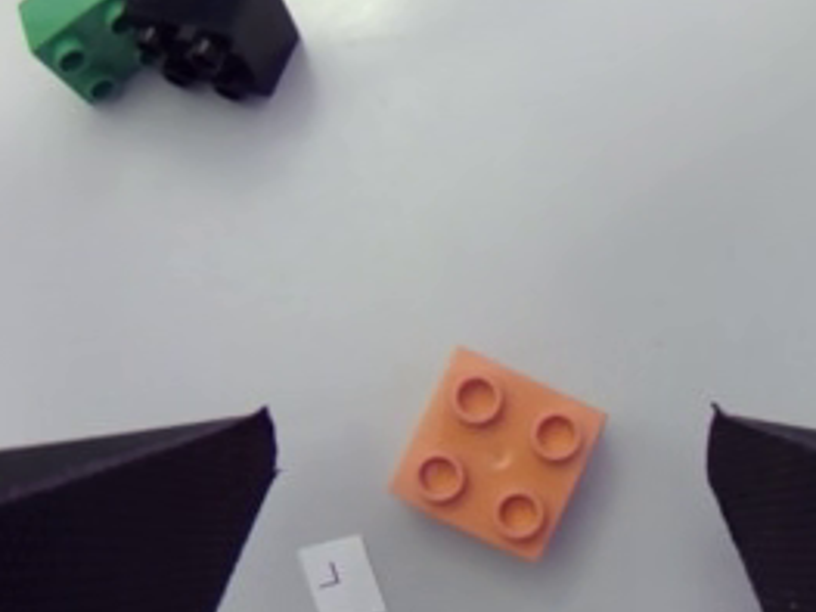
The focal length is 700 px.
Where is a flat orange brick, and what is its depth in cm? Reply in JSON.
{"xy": [501, 458], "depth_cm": 12.7}
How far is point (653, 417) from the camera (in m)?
0.146
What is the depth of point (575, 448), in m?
0.124
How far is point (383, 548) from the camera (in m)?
0.140
